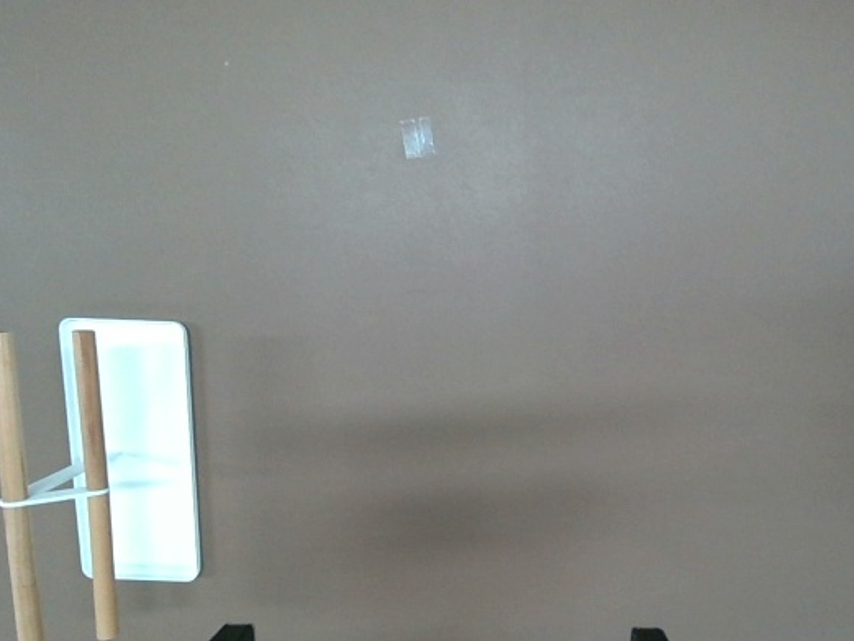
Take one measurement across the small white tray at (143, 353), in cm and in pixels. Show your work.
Physical size ≈ 24.0 cm
Edges: (123, 320), (137, 579)
Apparent size = √((137 − 123)² + (579 − 320)²) = 259 px
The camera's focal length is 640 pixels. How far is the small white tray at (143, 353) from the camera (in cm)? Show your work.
Depth = focal length × physical size ÷ apparent size = 640 × 24.0 ÷ 259 = 59.3 cm
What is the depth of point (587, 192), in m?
0.537
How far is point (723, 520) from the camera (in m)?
0.596
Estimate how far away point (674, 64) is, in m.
0.519
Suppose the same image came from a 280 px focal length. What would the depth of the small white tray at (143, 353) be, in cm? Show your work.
Depth = focal length × physical size ÷ apparent size = 280 × 24.0 ÷ 259 = 25.9 cm
